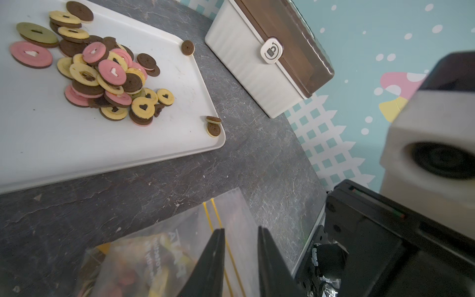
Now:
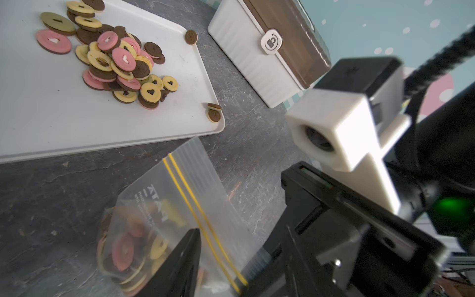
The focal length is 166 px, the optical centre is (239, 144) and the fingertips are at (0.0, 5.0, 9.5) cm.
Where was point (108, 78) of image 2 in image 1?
[94, 93]
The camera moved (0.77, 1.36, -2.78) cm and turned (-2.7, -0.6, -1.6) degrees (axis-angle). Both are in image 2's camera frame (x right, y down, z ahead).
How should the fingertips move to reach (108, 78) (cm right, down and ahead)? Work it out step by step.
Same point in image 1: (94, 93)
Lens distortion: small
Corrected for the turn = (94, 93) rotated by (2.7, 0.6, 1.6) degrees = (96, 81)
Disparity in x = 96 − 108 = -12 px
Pixels from centre = 96 − 239 = -143 px
Depth = (focal length × move right − pixels from centre × move ahead) / disparity = (166 × 0.77 − (-143) × (-2.78)) / (-12) = (127.82 − 397.54) / (-12) = -269.72 / (-12) = 22.5 cm
Right of the camera ≈ -17.8 cm
Down from the camera ≈ -8.4 cm
From the fingertips = (right, down, depth) − fingertips = (-17.8, -8.4, 22.5) − (0.0, 5.0, 9.5) = (-17.8, -13.4, 13.0) cm
If I closed now, would that point be between the fingertips? no
